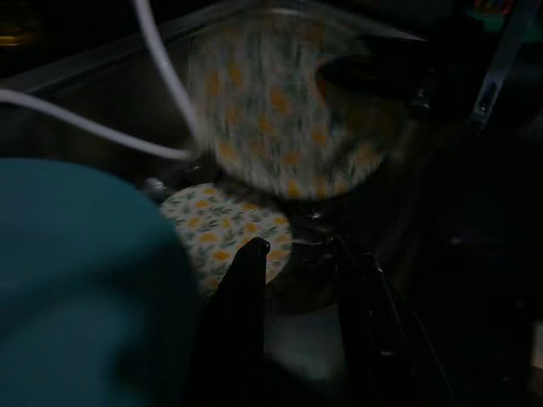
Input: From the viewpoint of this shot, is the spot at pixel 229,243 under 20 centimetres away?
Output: no
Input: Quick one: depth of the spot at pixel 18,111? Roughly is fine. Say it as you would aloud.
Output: thirty-one centimetres
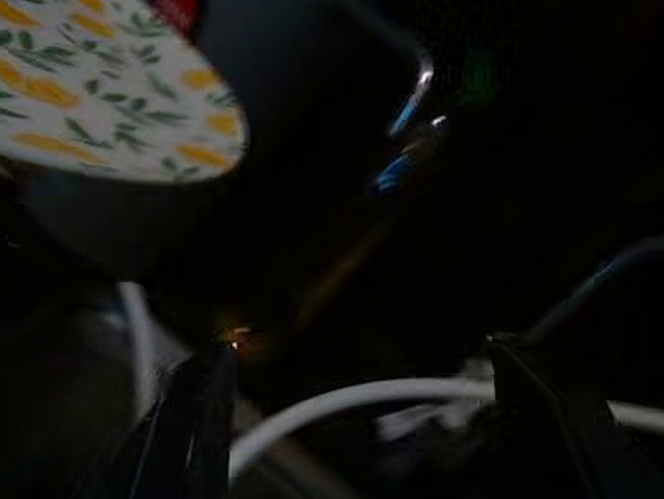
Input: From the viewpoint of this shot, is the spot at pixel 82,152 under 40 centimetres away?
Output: yes
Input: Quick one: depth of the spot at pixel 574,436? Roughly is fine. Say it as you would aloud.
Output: eight centimetres
